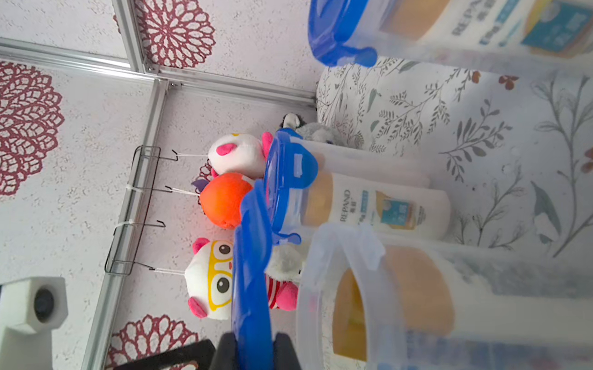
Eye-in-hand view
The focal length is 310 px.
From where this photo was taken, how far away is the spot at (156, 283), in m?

0.555m.

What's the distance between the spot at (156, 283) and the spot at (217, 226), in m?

0.149m.

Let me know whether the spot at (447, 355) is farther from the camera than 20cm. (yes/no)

No.

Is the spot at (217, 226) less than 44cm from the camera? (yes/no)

No.

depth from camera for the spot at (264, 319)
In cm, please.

8.7cm.

